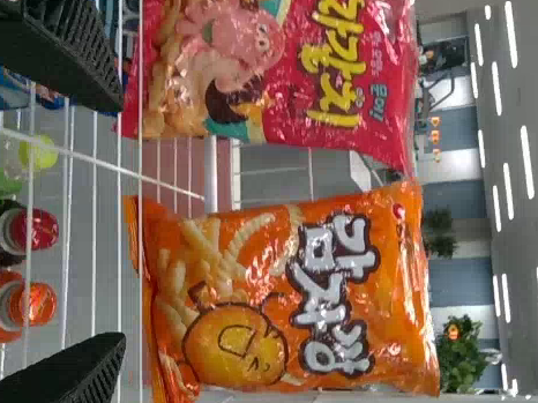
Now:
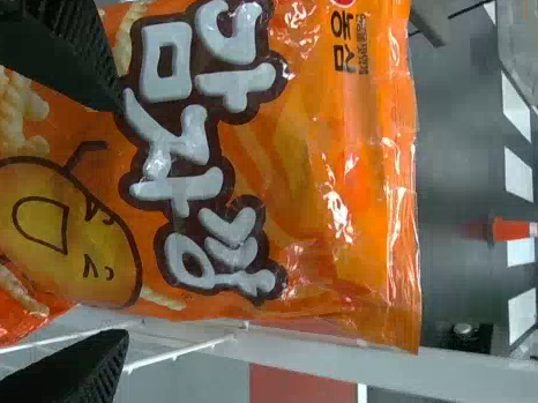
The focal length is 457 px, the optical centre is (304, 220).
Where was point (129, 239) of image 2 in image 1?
[285, 346]
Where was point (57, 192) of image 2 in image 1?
[250, 321]
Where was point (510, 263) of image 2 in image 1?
hidden
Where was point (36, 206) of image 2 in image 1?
[235, 330]
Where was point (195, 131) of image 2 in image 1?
[335, 287]
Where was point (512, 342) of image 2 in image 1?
hidden
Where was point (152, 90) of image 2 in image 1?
[311, 264]
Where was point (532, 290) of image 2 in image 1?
hidden
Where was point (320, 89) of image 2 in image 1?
[394, 265]
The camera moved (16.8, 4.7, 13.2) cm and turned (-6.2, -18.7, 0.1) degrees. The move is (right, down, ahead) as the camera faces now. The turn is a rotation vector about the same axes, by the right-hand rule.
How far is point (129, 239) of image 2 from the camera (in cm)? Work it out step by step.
Same point in image 1: (285, 346)
Lens distortion: small
Without the rotation = (285, 346) rotated by (6.2, 18.7, -0.1) degrees = (437, 298)
Parallax in x = 437 − 129 = 308 px
Pixels from centre = 437 − 304 = 133 px
Depth = (focal length × move right − pixels from centre × move ahead) ÷ parallax = (457 × 16.8 − 133 × 13.2) ÷ 308 = (7677.6 − 1755.6) ÷ 308 = 5922 ÷ 308 = 19.2 cm
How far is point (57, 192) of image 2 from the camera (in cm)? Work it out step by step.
Same point in image 1: (250, 321)
Lens distortion: small
Without the rotation = (250, 321) rotated by (6.2, 18.7, -0.1) degrees = (401, 271)
Parallax in x = 401 − 57 = 344 px
Pixels from centre = 401 − 304 = 97 px
Depth = (focal length × move right − pixels from centre × move ahead) ÷ parallax = (457 × 16.8 − 97 × 13.2) ÷ 344 = (7677.6 − 1280.4) ÷ 344 = 6397.2 ÷ 344 = 18.6 cm
